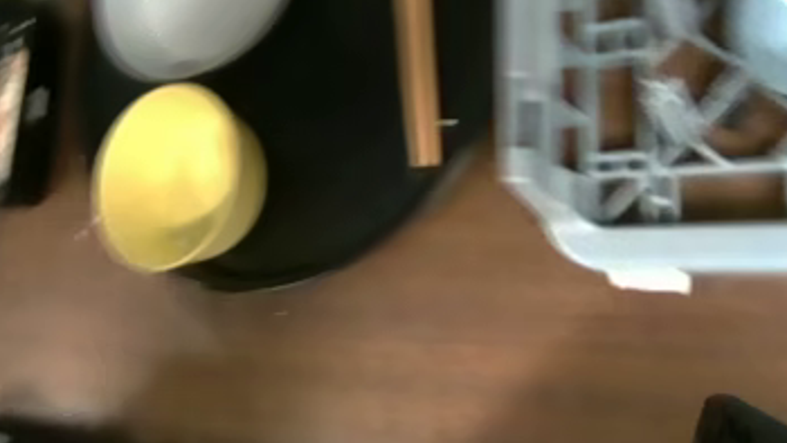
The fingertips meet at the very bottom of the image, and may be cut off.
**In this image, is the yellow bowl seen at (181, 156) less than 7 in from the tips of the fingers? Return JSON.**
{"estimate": false}

